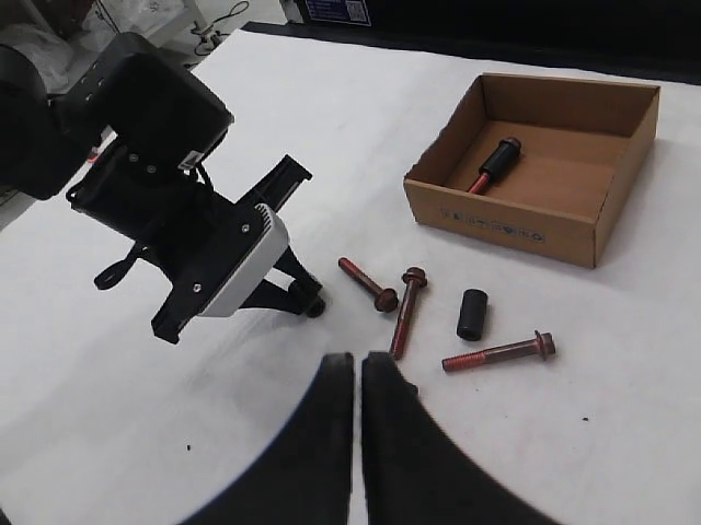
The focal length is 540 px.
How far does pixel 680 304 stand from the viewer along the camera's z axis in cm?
35.4

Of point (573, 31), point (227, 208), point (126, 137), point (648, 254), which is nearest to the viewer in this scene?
point (126, 137)

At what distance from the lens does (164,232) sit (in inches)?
12.94

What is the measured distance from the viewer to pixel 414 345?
0.39 m

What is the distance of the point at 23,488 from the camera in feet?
1.37

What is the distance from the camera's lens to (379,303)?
0.41 m

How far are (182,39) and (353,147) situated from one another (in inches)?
108.10

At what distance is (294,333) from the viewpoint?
0.43 metres

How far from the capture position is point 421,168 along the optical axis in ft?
1.48

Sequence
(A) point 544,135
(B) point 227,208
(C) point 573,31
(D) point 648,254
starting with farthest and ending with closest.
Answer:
(C) point 573,31 → (A) point 544,135 → (D) point 648,254 → (B) point 227,208

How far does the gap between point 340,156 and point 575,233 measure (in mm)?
273

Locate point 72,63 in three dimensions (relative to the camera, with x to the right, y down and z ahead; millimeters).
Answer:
(-1342, -829, 2562)

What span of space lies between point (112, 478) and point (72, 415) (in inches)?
3.21

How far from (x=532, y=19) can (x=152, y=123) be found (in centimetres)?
48.8

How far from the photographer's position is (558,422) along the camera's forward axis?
1.083ft

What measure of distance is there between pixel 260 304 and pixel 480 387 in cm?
16.7

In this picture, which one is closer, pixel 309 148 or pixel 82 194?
pixel 82 194

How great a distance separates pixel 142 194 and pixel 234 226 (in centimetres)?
5.5

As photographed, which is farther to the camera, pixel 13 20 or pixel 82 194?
pixel 13 20

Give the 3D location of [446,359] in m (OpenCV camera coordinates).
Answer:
(0.063, 0.084, 0.369)

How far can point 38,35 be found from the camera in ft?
8.47

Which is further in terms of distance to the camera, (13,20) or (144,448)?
(13,20)

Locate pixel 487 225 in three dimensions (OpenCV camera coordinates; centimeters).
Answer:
(10.3, -0.9, 41.5)
